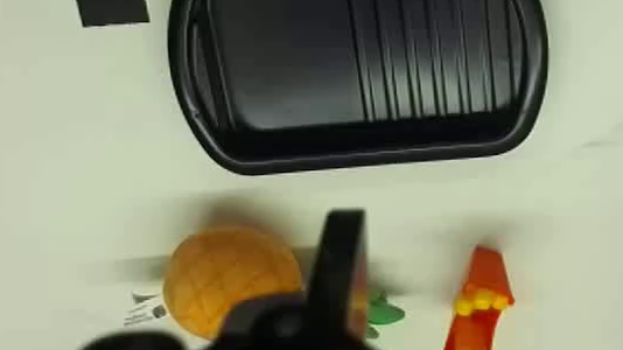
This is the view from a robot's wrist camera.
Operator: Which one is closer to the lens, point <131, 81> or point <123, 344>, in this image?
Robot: In this photo, of point <131, 81> and point <123, 344>, the one closer to the camera is point <123, 344>.
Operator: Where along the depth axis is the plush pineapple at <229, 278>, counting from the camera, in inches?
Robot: From the lens, the plush pineapple at <229, 278> is about 24.5 inches away.
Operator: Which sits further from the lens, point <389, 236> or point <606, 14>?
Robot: Between point <606, 14> and point <389, 236>, the more distant from the lens is point <389, 236>.
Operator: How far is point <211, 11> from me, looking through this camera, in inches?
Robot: Relative to the camera, point <211, 11> sits at a depth of 23.7 inches.
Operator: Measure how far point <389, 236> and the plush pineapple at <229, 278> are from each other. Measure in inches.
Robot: A string stretched from point <389, 236> to the plush pineapple at <229, 278> would measure 4.9 inches.
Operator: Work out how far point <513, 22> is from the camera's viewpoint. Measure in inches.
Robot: In this image, the depth of point <513, 22> is roughly 22.2 inches.
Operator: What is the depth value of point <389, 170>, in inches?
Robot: From the viewpoint of this photo, point <389, 170> is 25.0 inches away.
